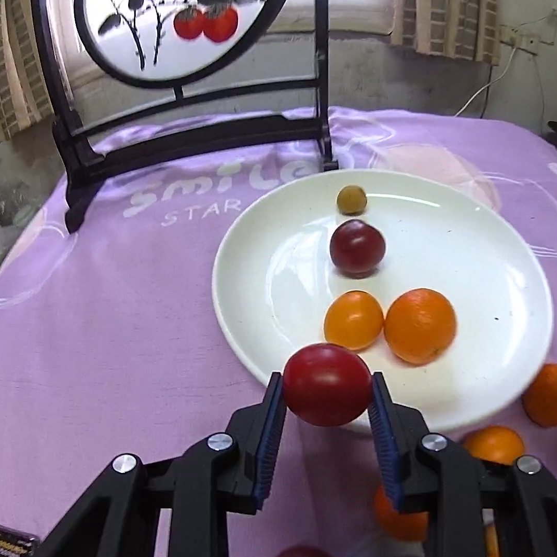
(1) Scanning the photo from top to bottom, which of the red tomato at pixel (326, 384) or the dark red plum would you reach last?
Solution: the red tomato
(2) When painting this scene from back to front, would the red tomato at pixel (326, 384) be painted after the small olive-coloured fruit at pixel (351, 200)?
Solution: yes
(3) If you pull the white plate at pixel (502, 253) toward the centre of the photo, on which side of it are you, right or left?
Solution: left
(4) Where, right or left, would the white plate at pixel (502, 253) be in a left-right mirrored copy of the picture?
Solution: left
